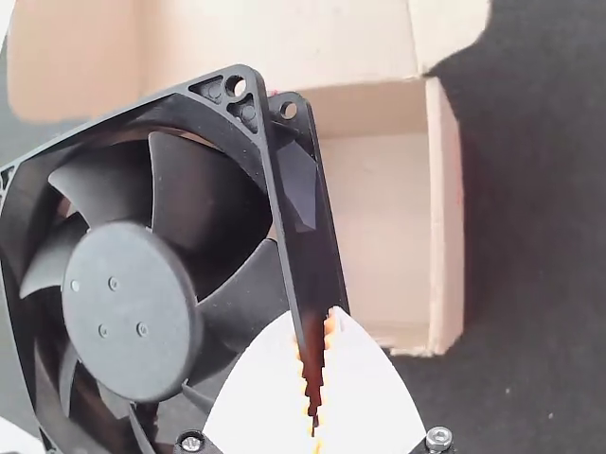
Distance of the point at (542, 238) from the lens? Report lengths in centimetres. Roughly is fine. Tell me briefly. Looks like 28 cm.
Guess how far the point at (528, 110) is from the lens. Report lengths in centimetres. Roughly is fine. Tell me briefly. Close to 29 cm.
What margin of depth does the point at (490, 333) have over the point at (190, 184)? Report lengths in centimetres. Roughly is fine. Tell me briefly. Approximately 13 cm.
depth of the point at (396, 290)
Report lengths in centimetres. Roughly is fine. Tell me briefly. Roughly 31 cm.
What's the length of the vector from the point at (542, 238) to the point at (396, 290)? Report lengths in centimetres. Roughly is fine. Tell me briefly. Just about 10 cm.
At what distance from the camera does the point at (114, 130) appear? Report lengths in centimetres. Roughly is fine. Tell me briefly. 16 cm, roughly.
